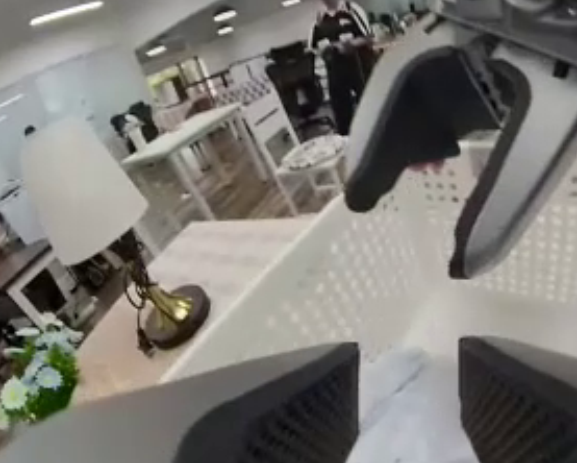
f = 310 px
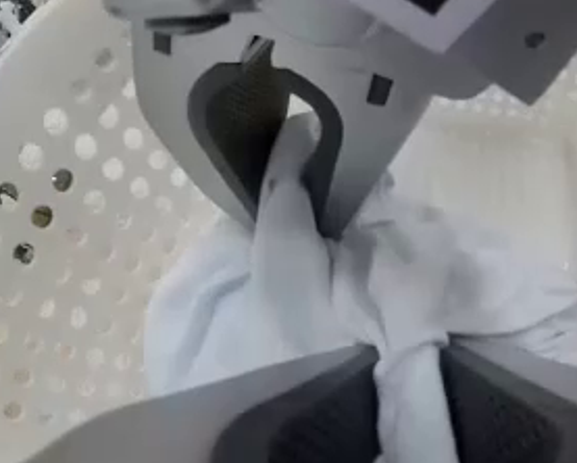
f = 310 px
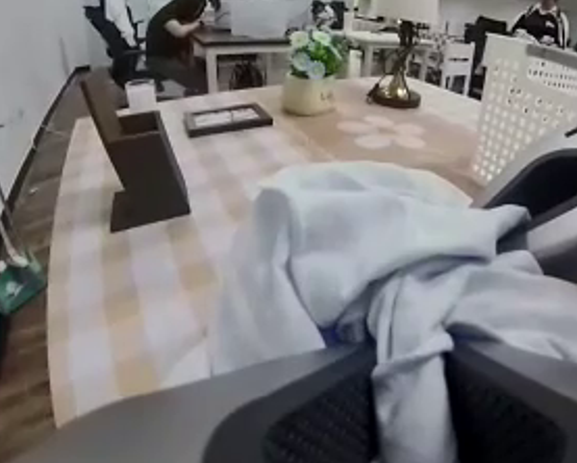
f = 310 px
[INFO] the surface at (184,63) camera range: 91.1 inches
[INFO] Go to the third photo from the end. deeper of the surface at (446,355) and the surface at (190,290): The surface at (190,290)
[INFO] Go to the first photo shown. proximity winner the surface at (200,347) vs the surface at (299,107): The surface at (200,347)
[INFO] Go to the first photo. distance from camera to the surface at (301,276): 10.2 inches
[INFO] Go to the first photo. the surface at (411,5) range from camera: 142.9 inches
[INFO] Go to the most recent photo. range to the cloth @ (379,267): 4.2 inches
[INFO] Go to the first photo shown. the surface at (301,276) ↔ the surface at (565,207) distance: 10.1 inches
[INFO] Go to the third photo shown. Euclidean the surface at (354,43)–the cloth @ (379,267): 102.7 inches
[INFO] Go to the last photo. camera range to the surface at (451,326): 3.8 inches
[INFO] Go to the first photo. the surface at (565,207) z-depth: 8.6 inches
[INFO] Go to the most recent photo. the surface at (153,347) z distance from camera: 9.4 inches
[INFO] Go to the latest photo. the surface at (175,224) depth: 14.0 inches
